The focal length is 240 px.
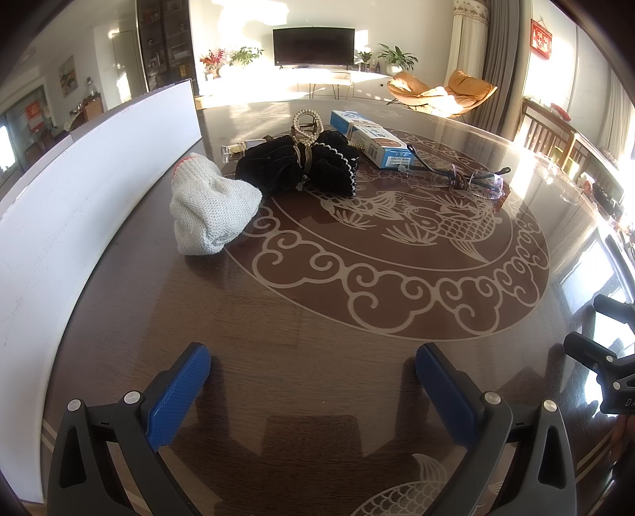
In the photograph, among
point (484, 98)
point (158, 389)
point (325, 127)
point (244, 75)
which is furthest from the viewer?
point (244, 75)

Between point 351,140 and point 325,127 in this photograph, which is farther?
point 325,127

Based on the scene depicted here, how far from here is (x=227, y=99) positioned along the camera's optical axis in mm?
2180

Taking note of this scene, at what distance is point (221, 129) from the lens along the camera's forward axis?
0.321m

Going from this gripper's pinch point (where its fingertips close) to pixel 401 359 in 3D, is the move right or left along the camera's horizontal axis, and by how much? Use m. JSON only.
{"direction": "right", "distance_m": 0.045}

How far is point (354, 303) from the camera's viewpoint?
0.432ft

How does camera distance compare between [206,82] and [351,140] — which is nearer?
[351,140]

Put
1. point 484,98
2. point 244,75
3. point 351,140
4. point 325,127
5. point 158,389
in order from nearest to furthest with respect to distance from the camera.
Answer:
point 158,389
point 351,140
point 325,127
point 484,98
point 244,75

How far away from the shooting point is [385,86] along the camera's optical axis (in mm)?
1990

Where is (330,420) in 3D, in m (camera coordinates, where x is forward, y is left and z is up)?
(0.095, -0.008, -0.064)

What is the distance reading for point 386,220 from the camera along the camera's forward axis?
17.4cm

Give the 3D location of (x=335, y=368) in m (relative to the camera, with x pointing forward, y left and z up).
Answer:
(0.110, -0.011, -0.044)

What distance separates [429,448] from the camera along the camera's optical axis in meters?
0.082

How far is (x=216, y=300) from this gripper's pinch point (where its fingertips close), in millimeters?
57

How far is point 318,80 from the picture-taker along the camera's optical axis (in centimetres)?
200.6

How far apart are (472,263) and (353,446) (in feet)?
0.468

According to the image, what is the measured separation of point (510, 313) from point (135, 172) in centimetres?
34.2

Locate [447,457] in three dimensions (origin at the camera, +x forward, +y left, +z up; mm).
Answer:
(78, -64, -85)

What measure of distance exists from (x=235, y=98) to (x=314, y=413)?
307.6 cm

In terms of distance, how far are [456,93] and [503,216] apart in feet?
7.460

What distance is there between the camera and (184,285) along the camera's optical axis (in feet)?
0.456

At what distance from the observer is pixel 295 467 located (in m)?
0.081

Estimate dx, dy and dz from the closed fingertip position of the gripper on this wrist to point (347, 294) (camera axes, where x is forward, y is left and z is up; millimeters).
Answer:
(4, -20, 24)

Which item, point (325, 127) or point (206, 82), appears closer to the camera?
point (325, 127)

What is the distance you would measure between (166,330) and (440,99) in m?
1.992

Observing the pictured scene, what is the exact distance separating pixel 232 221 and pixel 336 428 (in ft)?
0.405

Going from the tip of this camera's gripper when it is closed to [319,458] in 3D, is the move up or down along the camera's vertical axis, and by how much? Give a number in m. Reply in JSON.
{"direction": "down", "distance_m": 0.043}
